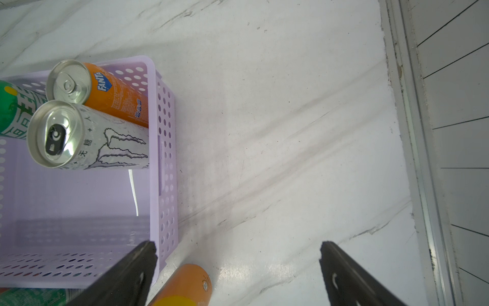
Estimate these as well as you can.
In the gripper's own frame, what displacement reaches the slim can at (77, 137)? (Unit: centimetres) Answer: left by 13.5 cm, then up by 3.5 cm, then forward by 6.9 cm
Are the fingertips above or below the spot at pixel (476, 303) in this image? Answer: above
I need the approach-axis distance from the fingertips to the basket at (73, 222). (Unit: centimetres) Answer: ~14.8 cm
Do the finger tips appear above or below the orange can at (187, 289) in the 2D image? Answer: above
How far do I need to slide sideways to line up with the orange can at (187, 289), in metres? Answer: left by 0.062 m
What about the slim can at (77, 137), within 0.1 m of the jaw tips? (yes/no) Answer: no
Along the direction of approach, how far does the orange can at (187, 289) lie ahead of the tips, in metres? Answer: ~0.052 m
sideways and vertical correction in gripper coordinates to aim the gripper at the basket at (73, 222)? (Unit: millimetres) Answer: left by 284 mm, then down by 143 mm
